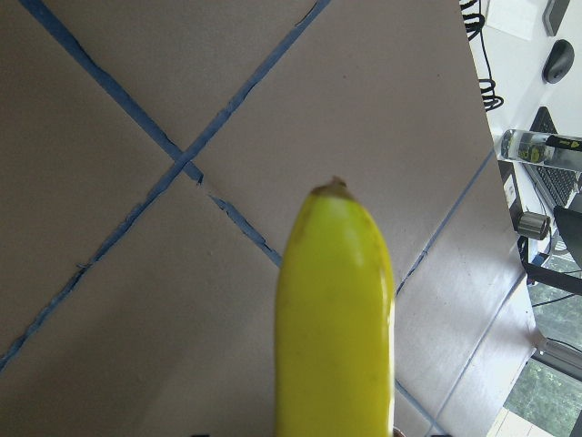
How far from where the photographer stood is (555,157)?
882mm

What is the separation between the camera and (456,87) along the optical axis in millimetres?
580

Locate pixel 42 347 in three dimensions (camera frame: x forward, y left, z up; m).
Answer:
(0.312, 0.185, -0.094)

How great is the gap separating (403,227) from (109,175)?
1.324 ft

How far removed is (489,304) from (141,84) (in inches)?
32.72

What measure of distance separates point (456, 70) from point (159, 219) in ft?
1.456

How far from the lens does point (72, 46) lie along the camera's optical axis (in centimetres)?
27.3

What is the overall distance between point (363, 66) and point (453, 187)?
28.6 cm

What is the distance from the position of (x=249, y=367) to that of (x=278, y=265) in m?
0.119

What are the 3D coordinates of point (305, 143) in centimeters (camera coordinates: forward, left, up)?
(42.8, -1.4, 7.8)

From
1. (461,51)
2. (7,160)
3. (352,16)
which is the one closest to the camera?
(7,160)

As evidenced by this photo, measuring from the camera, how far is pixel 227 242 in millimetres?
398

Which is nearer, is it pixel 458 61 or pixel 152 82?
pixel 152 82

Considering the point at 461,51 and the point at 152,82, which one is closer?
the point at 152,82

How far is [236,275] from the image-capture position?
41.6 centimetres

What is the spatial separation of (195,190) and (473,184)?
1.655ft

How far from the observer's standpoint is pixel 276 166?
412mm

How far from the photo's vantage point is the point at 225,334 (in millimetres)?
428

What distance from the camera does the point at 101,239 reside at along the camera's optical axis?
320 millimetres

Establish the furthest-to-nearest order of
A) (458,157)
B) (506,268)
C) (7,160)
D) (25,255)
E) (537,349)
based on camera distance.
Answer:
1. (537,349)
2. (506,268)
3. (458,157)
4. (25,255)
5. (7,160)

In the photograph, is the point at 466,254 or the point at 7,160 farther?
the point at 466,254

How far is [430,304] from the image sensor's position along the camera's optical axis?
708 millimetres

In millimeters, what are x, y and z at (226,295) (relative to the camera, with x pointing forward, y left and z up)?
(415, 63, -73)
